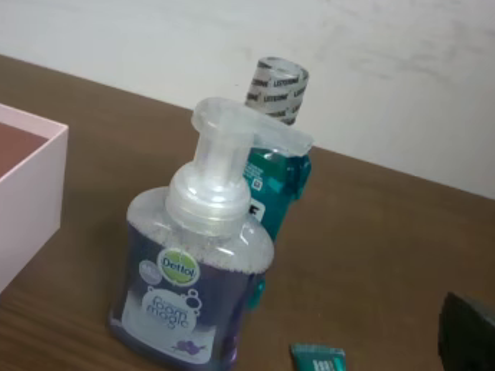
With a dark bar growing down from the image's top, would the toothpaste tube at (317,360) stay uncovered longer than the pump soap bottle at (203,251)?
Yes.
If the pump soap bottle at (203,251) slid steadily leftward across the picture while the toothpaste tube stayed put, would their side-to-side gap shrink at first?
No.
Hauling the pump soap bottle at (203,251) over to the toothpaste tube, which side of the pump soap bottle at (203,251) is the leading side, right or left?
Right.
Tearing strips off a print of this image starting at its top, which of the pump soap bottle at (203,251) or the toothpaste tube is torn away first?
The pump soap bottle.
